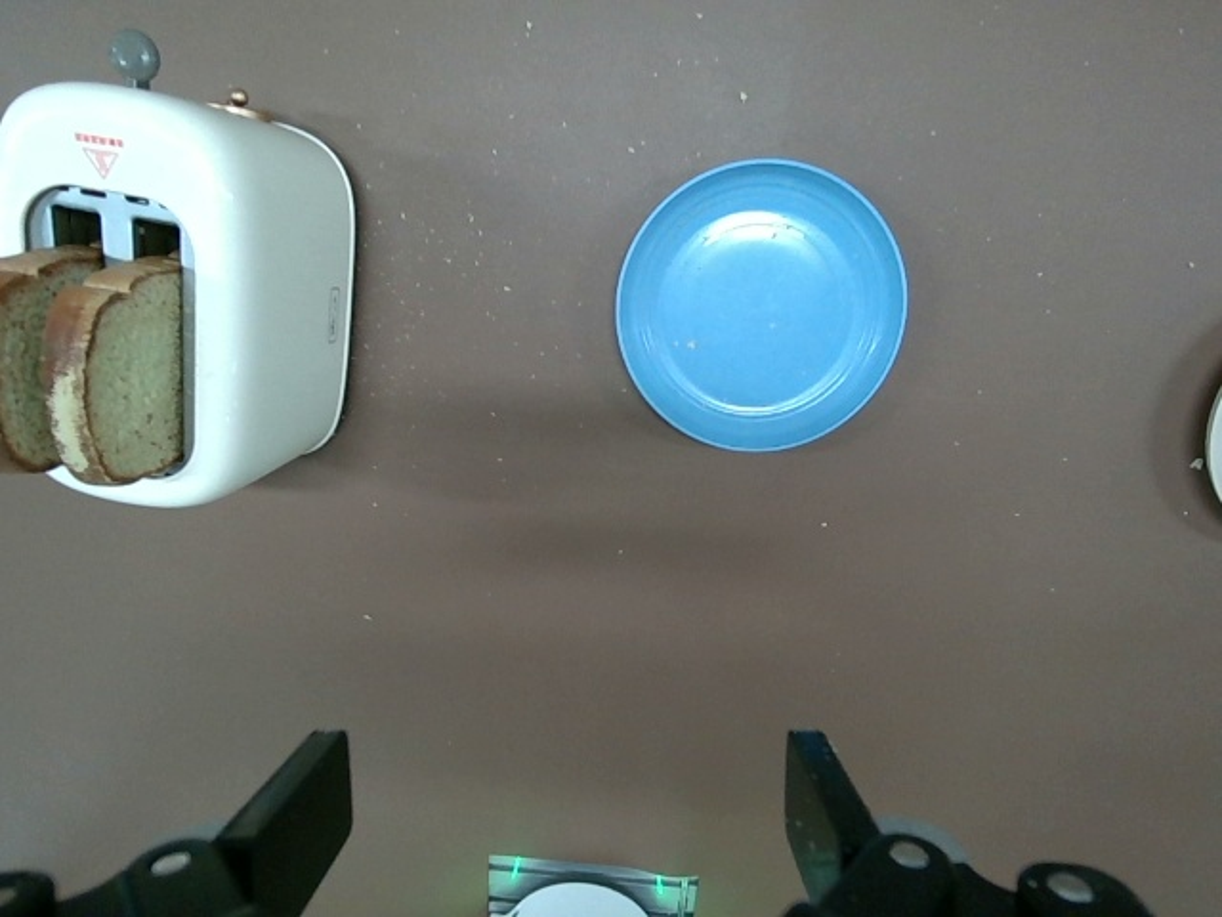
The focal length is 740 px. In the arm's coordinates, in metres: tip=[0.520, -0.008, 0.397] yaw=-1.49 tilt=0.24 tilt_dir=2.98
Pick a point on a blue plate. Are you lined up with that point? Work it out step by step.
Blue plate: pixel (760, 310)
Where the gripper would land: (634, 379)
Error right in the image ≈ 0.090 m
Error up in the image ≈ 0.050 m
Image right, in the arm's axes = (cos(yaw), sin(yaw)) = (cos(-1.49), sin(-1.49)) = (0.081, -0.997)
Image up, in the arm's axes = (-sin(yaw), cos(yaw)) = (0.997, 0.081)
Move = error right × image right + error up × image up = 0.090 × (0.081, -0.997) + 0.050 × (0.997, 0.081) = (0.057, -0.086) m
Target = tip + move = (0.520, -0.008) + (0.057, -0.086) = (0.577, -0.094) m
Distance to move = √(0.057² + (-0.086)²) = 0.103 m
Lined up (within 0.02 m)? 0.103 ≥ 0.02, so no
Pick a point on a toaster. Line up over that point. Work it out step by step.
Toaster: pixel (134, 170)
Where the gripper would land: (634, 379)
Error right in the image ≈ -0.240 m
Error up in the image ≈ 0.141 m
Image right, in the arm's axes = (cos(yaw), sin(yaw)) = (cos(-1.49), sin(-1.49)) = (0.081, -0.997)
Image up, in the arm's axes = (-sin(yaw), cos(yaw)) = (0.997, 0.081)
Move = error right × image right + error up × image up = -0.240 × (0.081, -0.997) + 0.141 × (0.997, 0.081) = (0.121, 0.251) m
Target = tip + move = (0.520, -0.008) + (0.121, 0.251) = (0.641, 0.243) m
Distance to move = √(0.121² + 0.251²) = 0.279 m
Already lined up (within 0.02 m)? 0.279 ≥ 0.02, so no
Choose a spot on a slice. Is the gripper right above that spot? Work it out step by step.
Slice: pixel (111, 354)
Where the gripper would land: (634, 379)
Error right in the image ≈ -0.233 m
Error up in the image ≈ 0.058 m
Image right, in the arm's axes = (cos(yaw), sin(yaw)) = (cos(-1.49), sin(-1.49)) = (0.081, -0.997)
Image up, in the arm's axes = (-sin(yaw), cos(yaw)) = (0.997, 0.081)
Move = error right × image right + error up × image up = -0.233 × (0.081, -0.997) + 0.058 × (0.997, 0.081) = (0.039, 0.237) m
Target = tip + move = (0.520, -0.008) + (0.039, 0.237) = (0.559, 0.229) m
Distance to move = √(0.039² + 0.237²) = 0.240 m
Lined up (within 0.02 m)? 0.240 ≥ 0.02, so no
